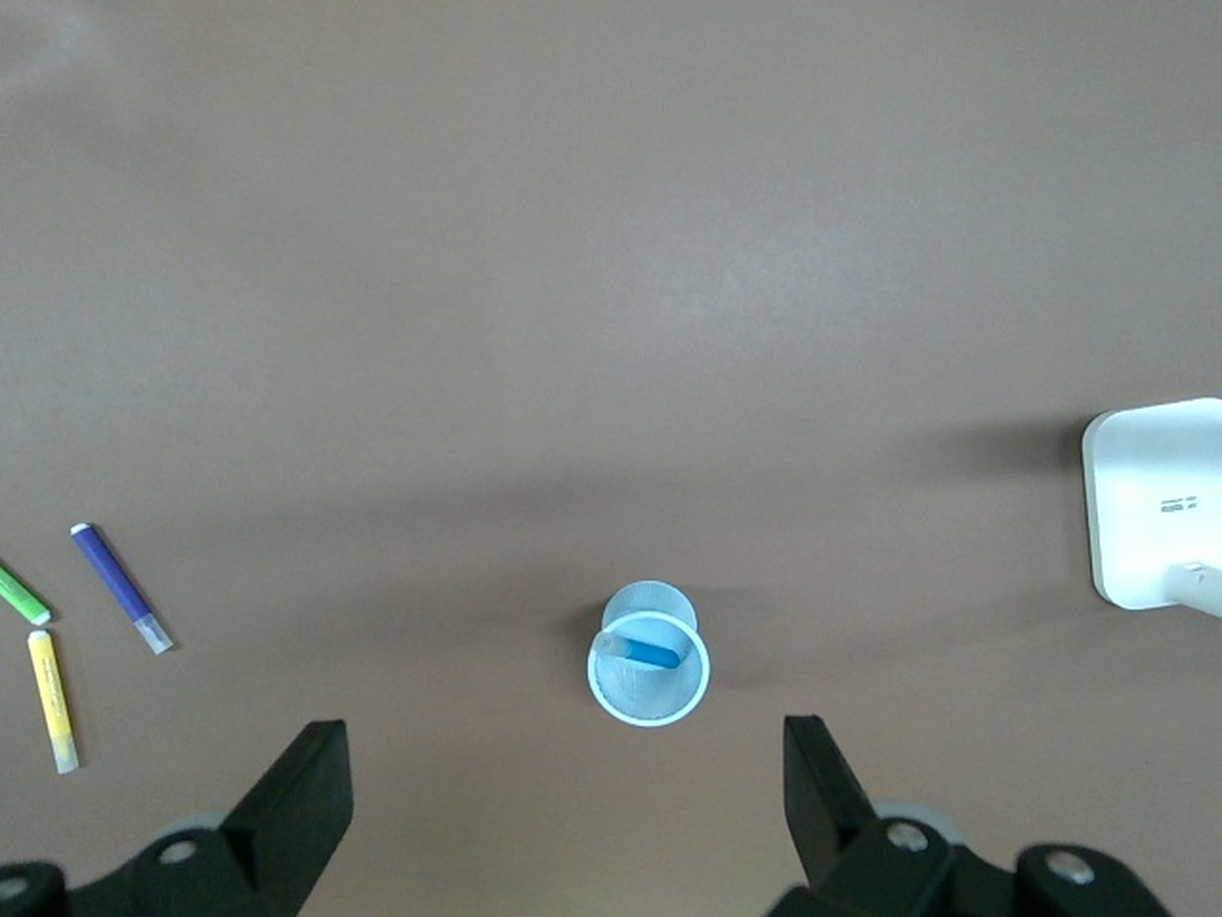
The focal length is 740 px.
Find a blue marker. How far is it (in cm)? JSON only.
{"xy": [650, 650], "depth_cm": 60.1}
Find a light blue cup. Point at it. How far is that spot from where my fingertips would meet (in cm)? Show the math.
Where the fingertips would meet: at (566, 730), depth ≈ 16.4 cm
Light blue cup: at (650, 702), depth ≈ 57.9 cm
Ahead = object depth - fingertip depth = 57.9 - 16.4 = 41.5 cm
Right of the fingertips ≈ 3.8 cm
Down from the fingertips ≈ 12.9 cm
Total distance = √(ahead² + right² + down²) = √(41.5² + 3.8² + 12.9²) = 43.6 cm
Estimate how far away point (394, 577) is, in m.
0.645
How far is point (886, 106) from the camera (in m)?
0.582
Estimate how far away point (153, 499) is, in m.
0.643
